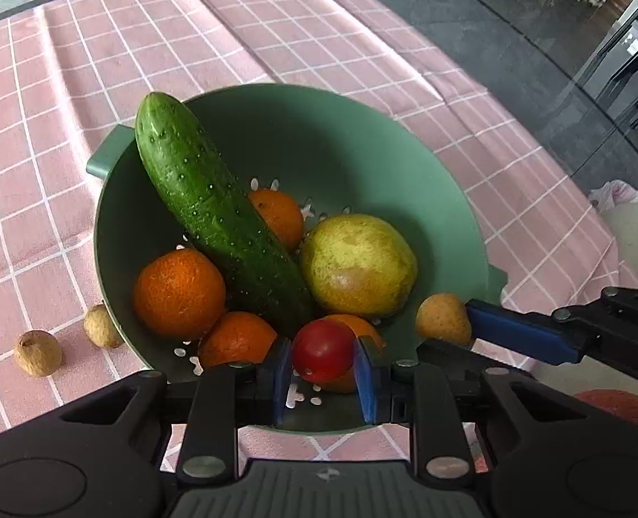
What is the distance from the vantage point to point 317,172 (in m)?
0.276

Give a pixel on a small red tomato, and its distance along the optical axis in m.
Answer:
[323,350], 0.149 m

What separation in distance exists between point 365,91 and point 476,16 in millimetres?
1696

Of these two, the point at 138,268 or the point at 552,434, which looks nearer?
the point at 552,434

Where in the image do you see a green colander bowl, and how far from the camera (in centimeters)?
(380, 144), 25.1 centimeters

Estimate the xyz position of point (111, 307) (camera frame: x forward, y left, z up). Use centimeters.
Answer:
(14.5, 8.0, -1.9)

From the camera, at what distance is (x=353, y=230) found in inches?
8.66

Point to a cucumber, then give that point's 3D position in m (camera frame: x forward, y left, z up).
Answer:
(214, 205), at (0.183, 0.048, 0.024)

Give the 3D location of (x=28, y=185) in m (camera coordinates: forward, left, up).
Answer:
(0.239, 0.208, 0.051)

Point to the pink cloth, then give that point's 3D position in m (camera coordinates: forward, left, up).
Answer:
(19, 127), at (0.257, 0.242, 0.104)

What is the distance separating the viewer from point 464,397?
9.4 cm

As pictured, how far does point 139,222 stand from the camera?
0.624ft

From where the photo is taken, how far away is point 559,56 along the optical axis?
5.652 ft

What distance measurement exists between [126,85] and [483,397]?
347 millimetres

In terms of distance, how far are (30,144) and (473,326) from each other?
0.323 meters

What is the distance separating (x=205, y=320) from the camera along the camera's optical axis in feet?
0.593

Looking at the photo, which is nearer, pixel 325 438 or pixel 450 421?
pixel 450 421

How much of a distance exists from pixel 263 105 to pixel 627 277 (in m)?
0.445

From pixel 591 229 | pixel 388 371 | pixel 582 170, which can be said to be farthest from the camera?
pixel 582 170

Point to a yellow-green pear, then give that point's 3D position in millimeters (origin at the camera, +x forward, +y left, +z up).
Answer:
(358, 263), at (214, -20, -2)

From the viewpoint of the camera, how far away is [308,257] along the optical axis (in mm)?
229

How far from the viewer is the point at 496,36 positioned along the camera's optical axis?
1.529 m
